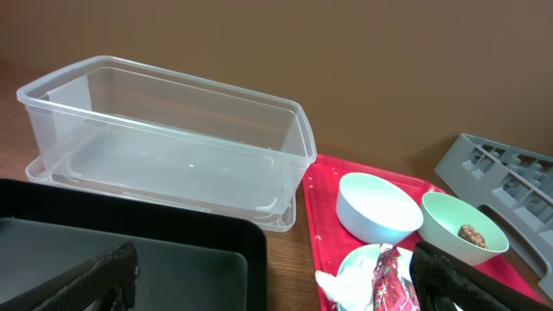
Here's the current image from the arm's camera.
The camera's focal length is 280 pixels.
Q: Measure how far the spot at (x=385, y=187) and the spot at (x=445, y=120) are from each other. (Unit: centimetres) Number only.
A: 30.8
Q: Depth estimate for the spot at (x=503, y=89), please. (Unit: centimetres) Number only.
A: 58.4
Q: Am I right that the spot at (x=445, y=120) is closer to the camera than the spot at (x=420, y=290), or not?
A: No.
